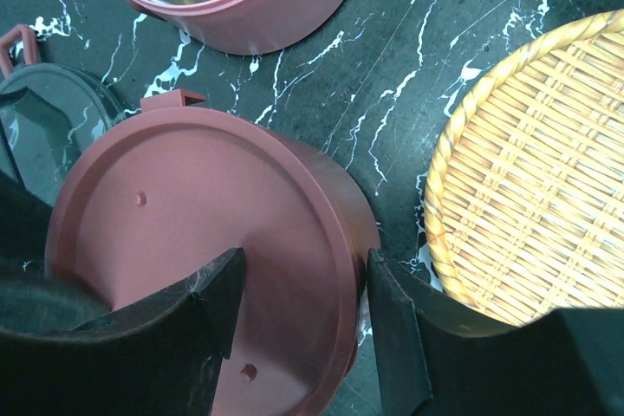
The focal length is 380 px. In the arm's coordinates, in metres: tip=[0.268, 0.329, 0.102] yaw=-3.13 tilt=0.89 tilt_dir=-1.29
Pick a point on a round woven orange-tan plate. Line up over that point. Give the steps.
Round woven orange-tan plate: at (558, 190)
Going straight down, the gripper lands at: (303, 256)
Gap right in the picture ~ 0.109 m
Gap up in the picture ~ 0.027 m
Picture right, in the arm's axes = (cos(yaw), sin(yaw)) = (cos(-3.13), sin(-3.13)) = (-1.000, -0.012)
Picture up, in the arm's axes = (-sin(yaw), cos(yaw)) = (0.012, -1.000)
Move = gap right * picture right + gap up * picture up = 0.109 * (-1.000, -0.012) + 0.027 * (0.012, -1.000) = (-0.109, -0.028) m
New position = tip + move = (0.268, 0.329) + (-0.109, -0.028) = (0.159, 0.301) m
Distance to move = sqrt((-0.109)**2 + (-0.028)**2) = 0.113 m
Lined up before the move (within 0.02 m)? 0.113 >= 0.02, so no
